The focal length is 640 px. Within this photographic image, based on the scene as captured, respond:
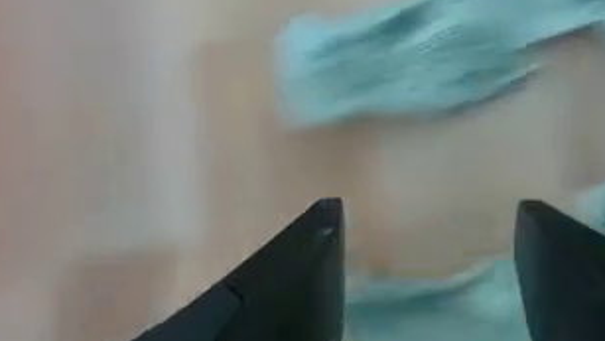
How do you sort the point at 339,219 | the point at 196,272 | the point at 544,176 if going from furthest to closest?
1. the point at 196,272
2. the point at 544,176
3. the point at 339,219

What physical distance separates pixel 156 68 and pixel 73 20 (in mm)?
28

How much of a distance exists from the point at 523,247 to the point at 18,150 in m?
0.132

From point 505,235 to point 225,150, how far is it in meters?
0.069

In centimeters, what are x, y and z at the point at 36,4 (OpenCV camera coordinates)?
(-7.0, -4.4, 17.5)

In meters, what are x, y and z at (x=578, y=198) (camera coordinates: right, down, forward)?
(0.061, 0.006, 0.136)

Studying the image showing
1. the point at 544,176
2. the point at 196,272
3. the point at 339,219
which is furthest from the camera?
the point at 196,272

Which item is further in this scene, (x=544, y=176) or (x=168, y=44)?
(x=168, y=44)

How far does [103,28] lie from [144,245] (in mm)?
57

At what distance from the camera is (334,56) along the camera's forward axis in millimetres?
147

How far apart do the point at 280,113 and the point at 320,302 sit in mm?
80

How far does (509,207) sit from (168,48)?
0.092 m

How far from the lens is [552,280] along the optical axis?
0.086 metres

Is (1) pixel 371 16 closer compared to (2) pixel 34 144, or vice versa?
(1) pixel 371 16

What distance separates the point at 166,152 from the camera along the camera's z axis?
0.162m

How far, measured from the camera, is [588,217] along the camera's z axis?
0.135m

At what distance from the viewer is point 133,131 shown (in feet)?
0.542

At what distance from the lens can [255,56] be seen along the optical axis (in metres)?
0.158

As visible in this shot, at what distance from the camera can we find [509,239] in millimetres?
139

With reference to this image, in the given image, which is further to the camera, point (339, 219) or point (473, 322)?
point (473, 322)

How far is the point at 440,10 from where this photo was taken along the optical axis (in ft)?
0.463

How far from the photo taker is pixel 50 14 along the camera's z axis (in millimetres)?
173

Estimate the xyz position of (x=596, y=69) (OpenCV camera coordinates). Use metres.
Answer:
(0.066, -0.022, 0.135)
